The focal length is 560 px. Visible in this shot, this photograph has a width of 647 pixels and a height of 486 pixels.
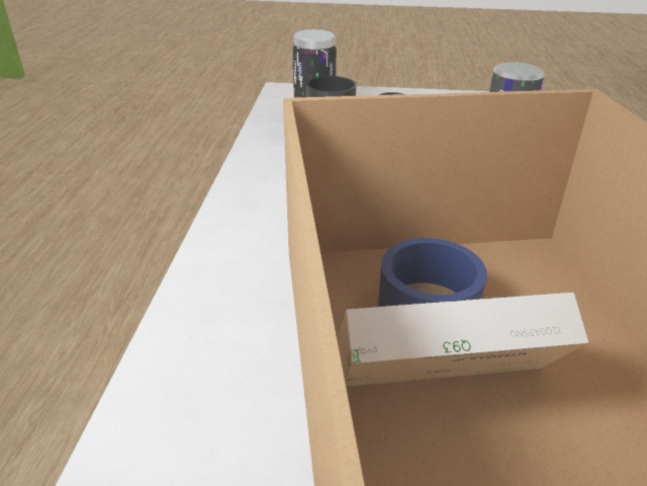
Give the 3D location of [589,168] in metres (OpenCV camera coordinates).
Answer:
(0.259, -0.072, 0.539)

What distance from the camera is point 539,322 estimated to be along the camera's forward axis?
0.391 meters

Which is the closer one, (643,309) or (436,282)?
(643,309)

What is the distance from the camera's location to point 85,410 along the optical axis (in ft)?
3.974

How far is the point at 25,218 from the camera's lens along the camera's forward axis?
1.846 m

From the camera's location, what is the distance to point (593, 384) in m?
0.447

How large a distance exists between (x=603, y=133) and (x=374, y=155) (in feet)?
0.696

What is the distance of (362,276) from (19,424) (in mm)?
975

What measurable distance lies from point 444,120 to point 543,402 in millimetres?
262

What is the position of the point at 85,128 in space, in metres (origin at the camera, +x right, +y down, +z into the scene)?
(-1.027, -0.496, 2.451)

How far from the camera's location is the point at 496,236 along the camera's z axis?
2.002 ft

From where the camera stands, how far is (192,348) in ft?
1.585

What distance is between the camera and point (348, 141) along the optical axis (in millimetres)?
527

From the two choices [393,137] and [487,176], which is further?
[487,176]

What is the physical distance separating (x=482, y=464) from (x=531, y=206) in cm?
30.2

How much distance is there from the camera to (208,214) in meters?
0.664
